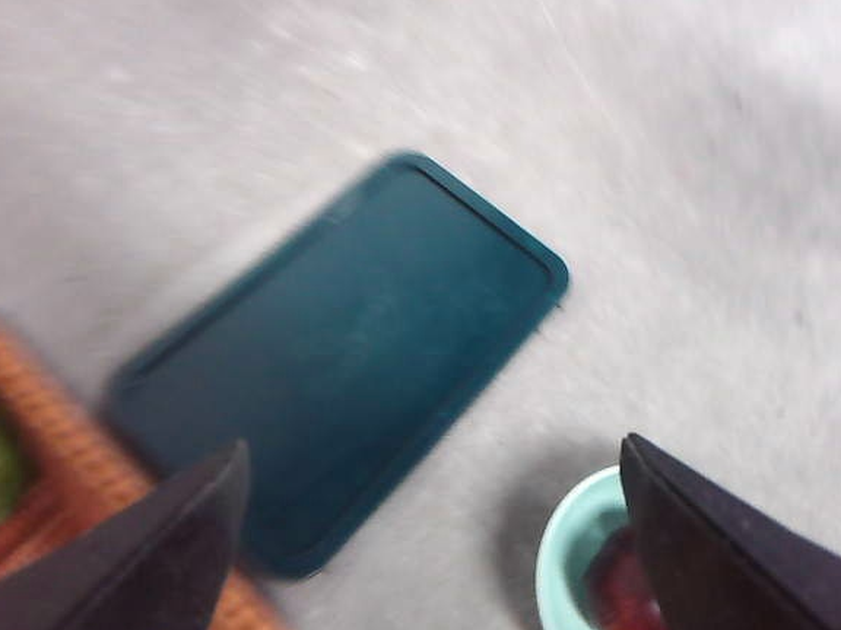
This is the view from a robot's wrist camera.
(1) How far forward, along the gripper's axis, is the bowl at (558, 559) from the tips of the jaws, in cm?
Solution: I'd say 18.4 cm.
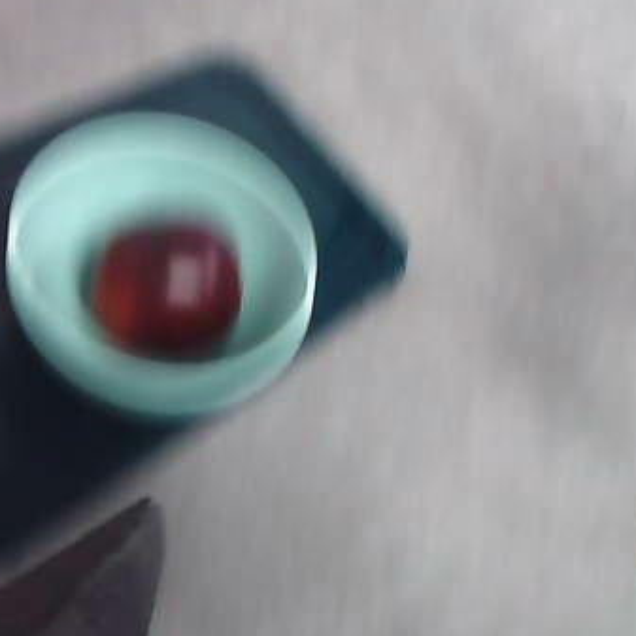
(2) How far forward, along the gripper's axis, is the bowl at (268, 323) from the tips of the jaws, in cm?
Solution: I'd say 24.8 cm.
